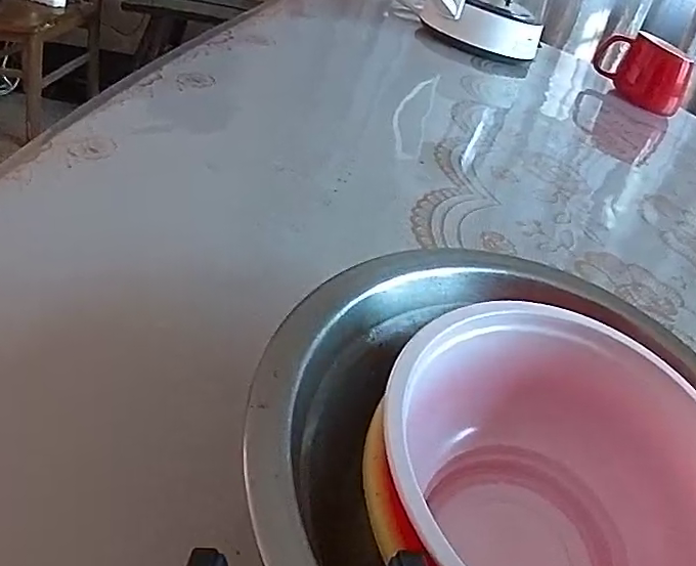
Range to the point at 581,362? Roughly is fine.
about 0.18 metres
I'd like the distance from the camera to the steel basin at 279,425. Roughly is fine.
about 0.13 metres
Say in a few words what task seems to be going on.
Stacking or unstacking bowls
How far from the camera would you say the white bowl at 576,496 is? Roughly is fine.
about 0.17 metres
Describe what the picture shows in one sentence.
A pink and white bowl sits inside a metal basin on a shiny table with a floral pattern, with a red mug and a white appliance-like object farther back and wooden furniture at the upper left.
I'd like to know how much farther the point at 227,79 is than the point at 507,514 from where the camera is. Roughly is fine.
about 0.24 metres
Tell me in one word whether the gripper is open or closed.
Open
